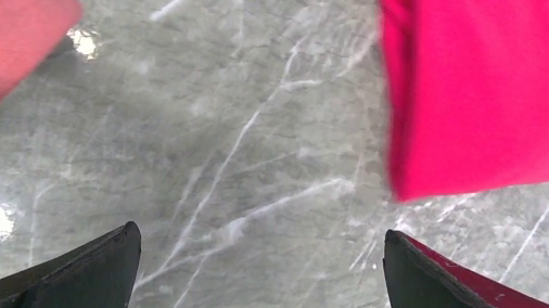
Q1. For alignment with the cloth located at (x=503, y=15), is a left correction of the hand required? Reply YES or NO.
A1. NO

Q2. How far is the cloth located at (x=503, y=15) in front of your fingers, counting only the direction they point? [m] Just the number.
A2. 0.202

